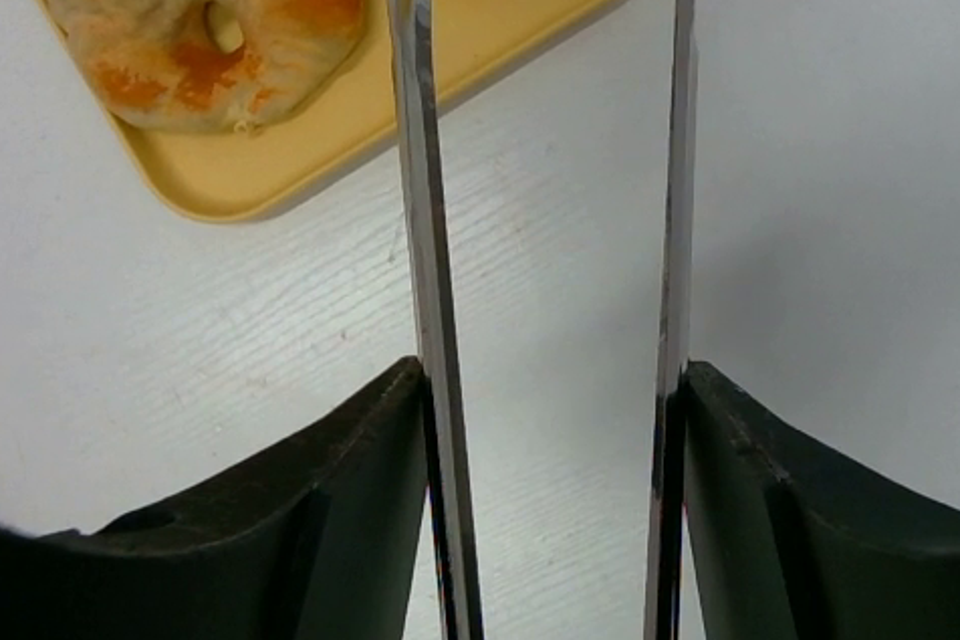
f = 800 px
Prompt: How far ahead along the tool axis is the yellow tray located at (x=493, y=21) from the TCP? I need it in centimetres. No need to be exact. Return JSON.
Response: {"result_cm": 19}

